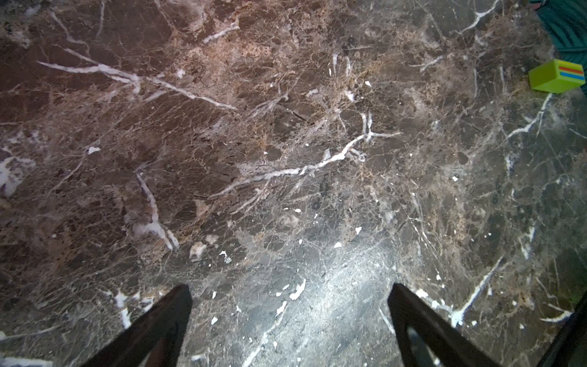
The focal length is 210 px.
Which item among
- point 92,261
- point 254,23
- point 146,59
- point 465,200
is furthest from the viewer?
point 465,200

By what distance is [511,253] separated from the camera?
0.267 metres

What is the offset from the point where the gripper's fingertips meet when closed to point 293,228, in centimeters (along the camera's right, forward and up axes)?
(0.5, 11.5, 0.3)

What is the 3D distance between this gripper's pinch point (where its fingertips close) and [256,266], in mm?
110

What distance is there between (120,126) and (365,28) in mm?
292

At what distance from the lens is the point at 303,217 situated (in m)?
0.213

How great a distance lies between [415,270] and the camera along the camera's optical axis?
0.234 m

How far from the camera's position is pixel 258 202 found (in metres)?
0.206

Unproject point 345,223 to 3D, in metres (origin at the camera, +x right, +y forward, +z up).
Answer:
(0.061, 0.222, -0.045)

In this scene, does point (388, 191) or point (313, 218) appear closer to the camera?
point (313, 218)

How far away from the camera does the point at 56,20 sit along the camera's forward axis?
0.611 feet

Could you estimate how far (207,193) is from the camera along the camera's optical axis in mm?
196

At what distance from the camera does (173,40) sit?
0.681 ft

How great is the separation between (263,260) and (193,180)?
0.318 ft

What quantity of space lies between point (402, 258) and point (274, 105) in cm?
21.3

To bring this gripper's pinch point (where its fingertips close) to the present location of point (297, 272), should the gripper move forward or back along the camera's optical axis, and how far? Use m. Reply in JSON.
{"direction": "forward", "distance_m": 0.110}

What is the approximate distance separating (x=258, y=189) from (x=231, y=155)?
1.62 inches

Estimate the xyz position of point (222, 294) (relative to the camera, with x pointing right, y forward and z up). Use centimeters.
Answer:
(-6.1, 18.8, -9.9)

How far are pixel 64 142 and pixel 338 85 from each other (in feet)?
0.884

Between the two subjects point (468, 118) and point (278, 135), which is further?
point (468, 118)

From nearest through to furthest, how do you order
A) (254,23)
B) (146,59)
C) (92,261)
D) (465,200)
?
(92,261), (146,59), (254,23), (465,200)

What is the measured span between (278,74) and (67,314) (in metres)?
0.273

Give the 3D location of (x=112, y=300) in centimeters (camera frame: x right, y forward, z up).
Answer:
(-14.5, 16.9, -9.4)

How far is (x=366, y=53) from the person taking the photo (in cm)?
25.7

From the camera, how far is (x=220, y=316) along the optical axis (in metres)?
0.185

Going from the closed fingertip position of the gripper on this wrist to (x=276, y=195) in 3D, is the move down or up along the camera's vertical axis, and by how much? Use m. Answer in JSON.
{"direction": "up", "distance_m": 0.034}

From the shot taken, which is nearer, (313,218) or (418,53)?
(313,218)
